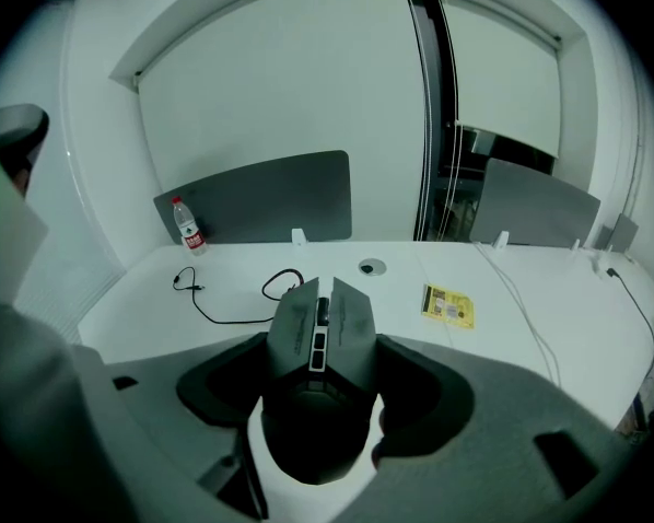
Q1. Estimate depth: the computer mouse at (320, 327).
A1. 10.3 centimetres

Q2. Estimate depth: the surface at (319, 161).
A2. 34.3 centimetres

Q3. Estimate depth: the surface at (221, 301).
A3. 33.9 centimetres

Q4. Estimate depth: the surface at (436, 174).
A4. 49.3 centimetres

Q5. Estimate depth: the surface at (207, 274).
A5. 42.5 centimetres

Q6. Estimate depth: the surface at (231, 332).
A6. 27.5 centimetres

